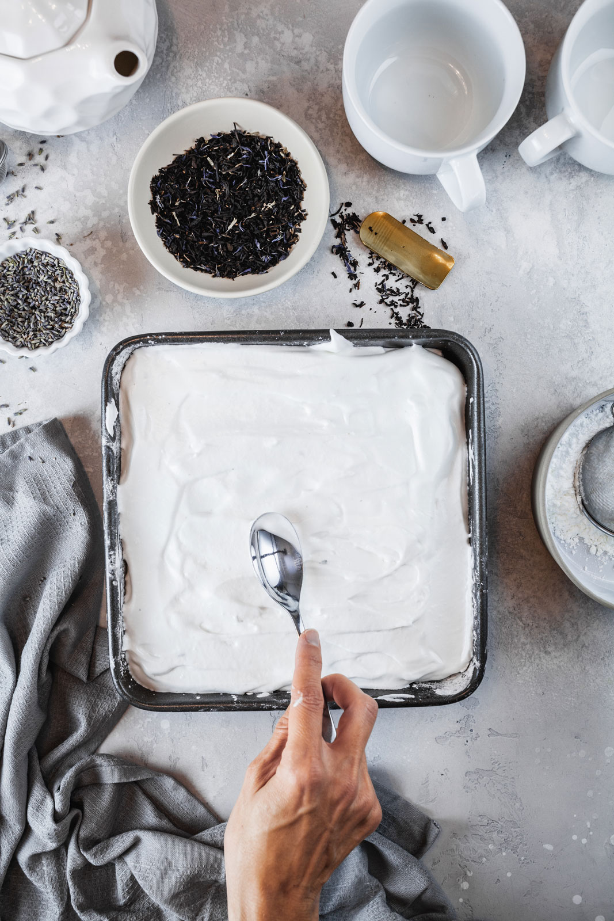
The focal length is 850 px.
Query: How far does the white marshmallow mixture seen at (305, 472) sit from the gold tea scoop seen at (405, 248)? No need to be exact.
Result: ~167 mm.
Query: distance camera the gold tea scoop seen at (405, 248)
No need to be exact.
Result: ~573 mm.
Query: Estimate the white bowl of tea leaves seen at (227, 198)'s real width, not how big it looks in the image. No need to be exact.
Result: ~132 mm.
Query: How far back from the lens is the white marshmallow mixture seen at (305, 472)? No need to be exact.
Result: ~538 mm.
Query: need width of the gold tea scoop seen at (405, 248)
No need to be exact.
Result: ~25 mm.
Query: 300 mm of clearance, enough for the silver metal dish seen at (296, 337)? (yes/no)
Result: Yes.
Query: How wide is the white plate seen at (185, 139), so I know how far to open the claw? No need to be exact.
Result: ~133 mm.
